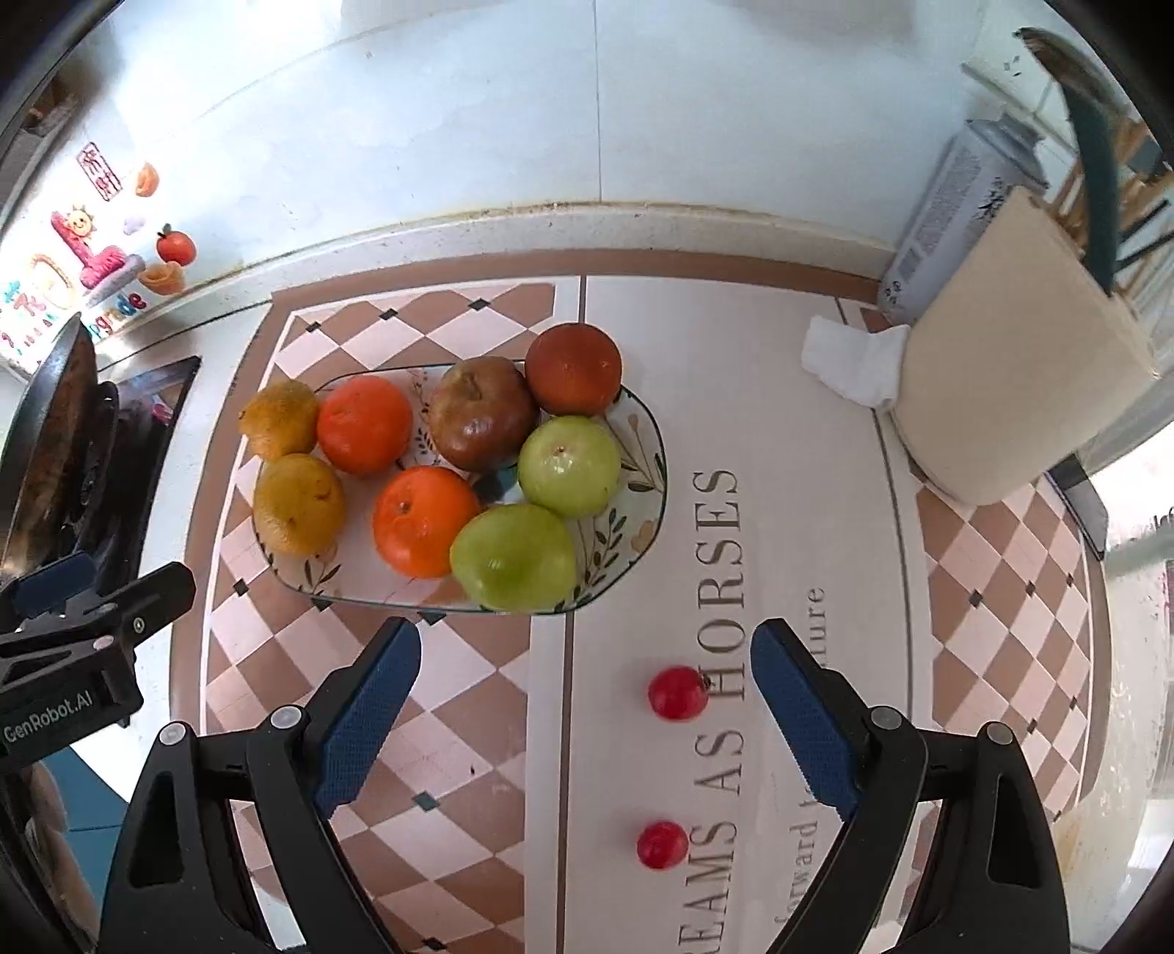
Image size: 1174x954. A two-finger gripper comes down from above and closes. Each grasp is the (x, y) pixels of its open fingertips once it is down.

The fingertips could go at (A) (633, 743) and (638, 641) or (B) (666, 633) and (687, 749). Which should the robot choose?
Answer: B

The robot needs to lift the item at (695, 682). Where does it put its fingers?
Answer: [[651, 732], [698, 652]]

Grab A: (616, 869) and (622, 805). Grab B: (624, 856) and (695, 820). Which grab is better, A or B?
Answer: B

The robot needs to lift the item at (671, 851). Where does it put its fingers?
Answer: [[618, 851], [702, 826]]

